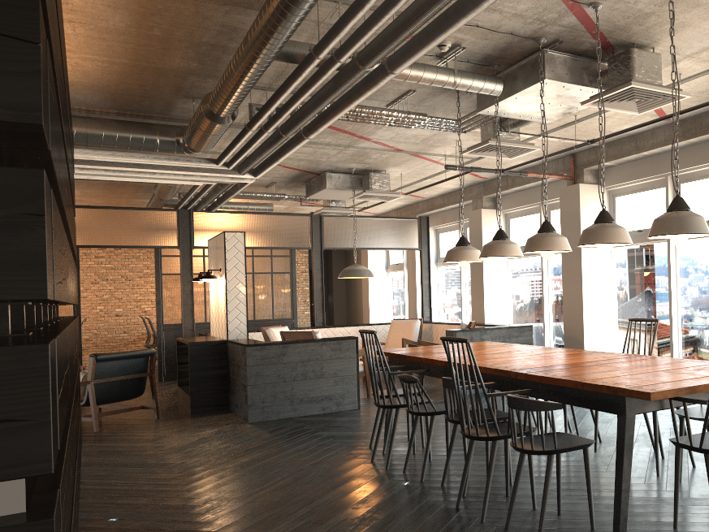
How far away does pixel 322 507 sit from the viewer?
14.3 ft

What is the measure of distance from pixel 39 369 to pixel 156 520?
3053 millimetres

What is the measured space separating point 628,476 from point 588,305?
219 inches

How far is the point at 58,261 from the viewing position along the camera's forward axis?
2407 mm

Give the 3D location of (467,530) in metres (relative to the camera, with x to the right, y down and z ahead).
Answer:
(0.59, 1.43, 3.59)

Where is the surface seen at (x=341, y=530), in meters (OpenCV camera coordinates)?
(-0.06, 1.45, 3.86)

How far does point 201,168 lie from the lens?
27.1 feet

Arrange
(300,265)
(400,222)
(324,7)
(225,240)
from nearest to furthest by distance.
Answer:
(324,7) < (225,240) < (400,222) < (300,265)

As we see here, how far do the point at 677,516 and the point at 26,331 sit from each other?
2936 mm

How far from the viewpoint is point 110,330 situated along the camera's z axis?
52.3 ft

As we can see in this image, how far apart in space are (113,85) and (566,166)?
5.23 meters

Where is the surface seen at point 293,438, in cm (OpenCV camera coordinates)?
(-52, 159, 664)

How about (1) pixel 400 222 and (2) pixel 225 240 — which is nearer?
(2) pixel 225 240

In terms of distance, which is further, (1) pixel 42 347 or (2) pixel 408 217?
(2) pixel 408 217

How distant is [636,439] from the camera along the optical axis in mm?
5220

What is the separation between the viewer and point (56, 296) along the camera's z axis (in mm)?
2143

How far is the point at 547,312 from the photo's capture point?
32.9 ft

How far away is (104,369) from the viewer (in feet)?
26.7

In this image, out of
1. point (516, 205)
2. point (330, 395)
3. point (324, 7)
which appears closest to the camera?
point (324, 7)

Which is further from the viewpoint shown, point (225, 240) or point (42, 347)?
point (225, 240)

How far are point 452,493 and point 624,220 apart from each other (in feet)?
17.6

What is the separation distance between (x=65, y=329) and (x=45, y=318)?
6.27 feet

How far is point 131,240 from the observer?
11532 mm
